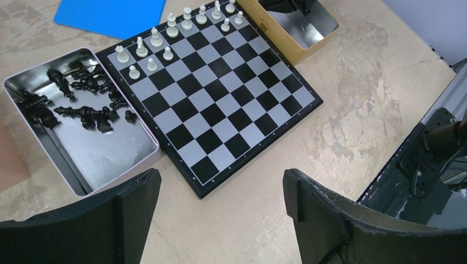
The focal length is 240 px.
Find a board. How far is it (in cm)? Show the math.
Pixel: (224, 97)
Edges: (164, 23), (262, 150)
Apparent size = sqrt((262 - 164)^2 + (150 - 23)^2) = 160 px
Real size: about 27.9 cm
Depth = focal length * real size / apparent size = 240 * 27.9 / 160 = 41.9 cm
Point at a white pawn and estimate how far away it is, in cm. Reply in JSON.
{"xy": [133, 74], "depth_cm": 36.8}
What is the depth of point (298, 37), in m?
0.490
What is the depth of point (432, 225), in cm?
41.4
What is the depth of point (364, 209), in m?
0.085
